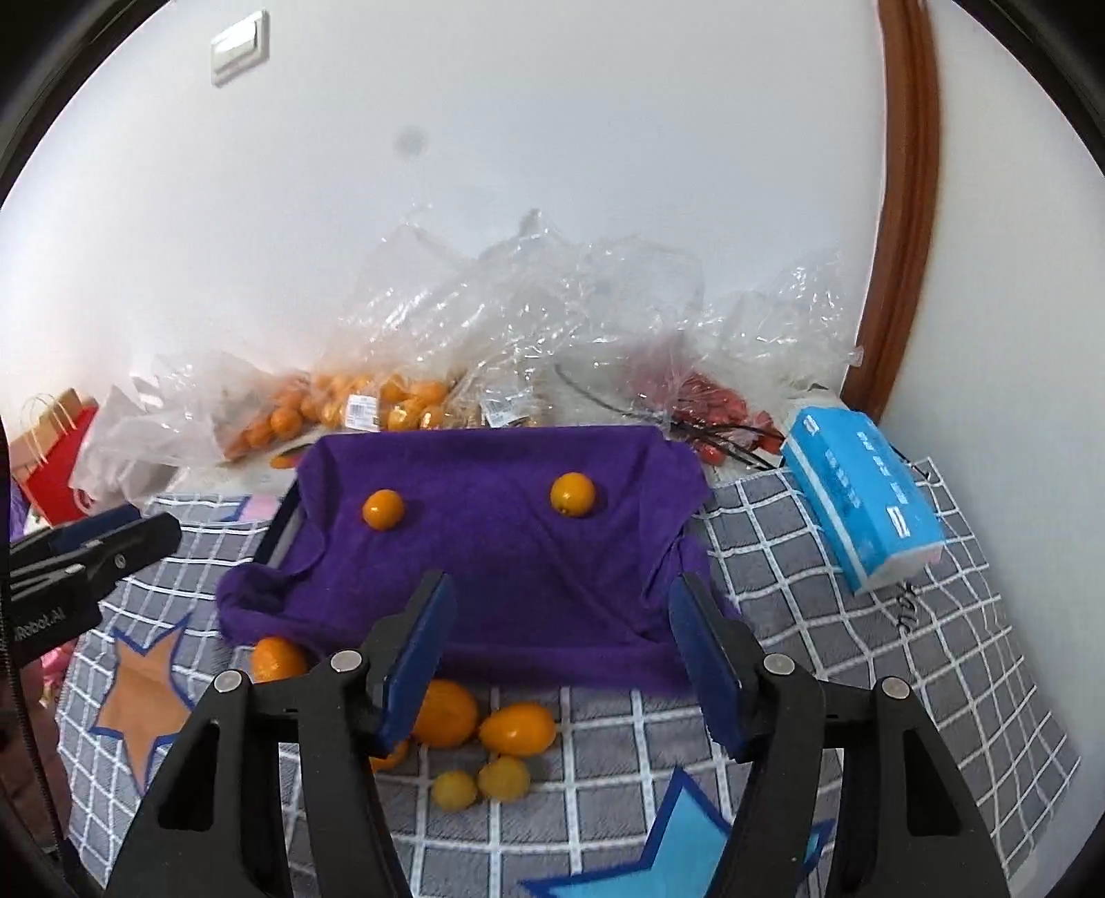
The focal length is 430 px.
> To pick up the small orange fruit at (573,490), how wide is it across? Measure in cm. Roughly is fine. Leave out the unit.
3
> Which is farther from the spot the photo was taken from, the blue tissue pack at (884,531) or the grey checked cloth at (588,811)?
blue tissue pack
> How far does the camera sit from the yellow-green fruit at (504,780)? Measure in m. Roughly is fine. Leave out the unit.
0.18
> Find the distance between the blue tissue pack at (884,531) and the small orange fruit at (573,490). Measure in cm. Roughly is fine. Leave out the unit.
23
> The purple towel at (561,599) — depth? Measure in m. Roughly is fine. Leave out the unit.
0.28
